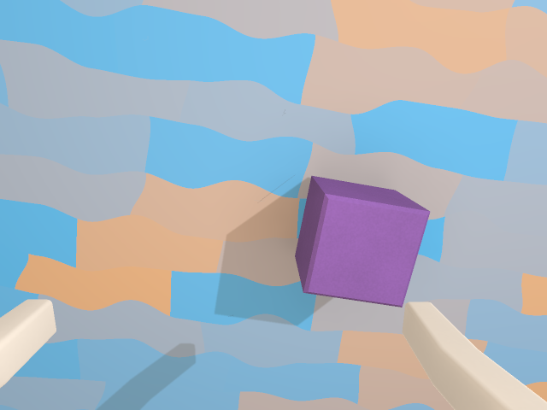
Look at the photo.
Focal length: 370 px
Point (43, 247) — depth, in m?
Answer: I'd say 0.160 m.
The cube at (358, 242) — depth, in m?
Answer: I'd say 0.126 m.
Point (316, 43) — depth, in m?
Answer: I'd say 0.143 m.
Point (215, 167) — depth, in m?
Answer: I'd say 0.154 m.
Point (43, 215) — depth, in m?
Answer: I'd say 0.157 m.
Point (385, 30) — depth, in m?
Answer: I'd say 0.143 m.
